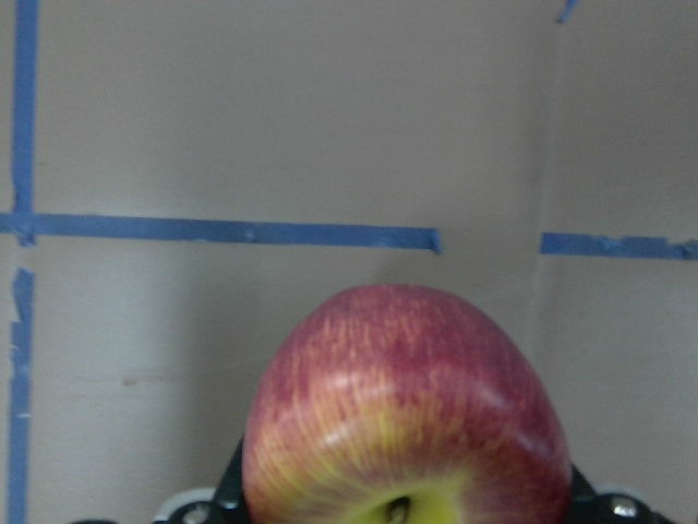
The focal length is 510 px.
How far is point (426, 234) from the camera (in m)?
0.233
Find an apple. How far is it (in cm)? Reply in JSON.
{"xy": [398, 412], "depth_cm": 12.4}
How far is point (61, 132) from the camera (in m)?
0.226
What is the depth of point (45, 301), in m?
0.233
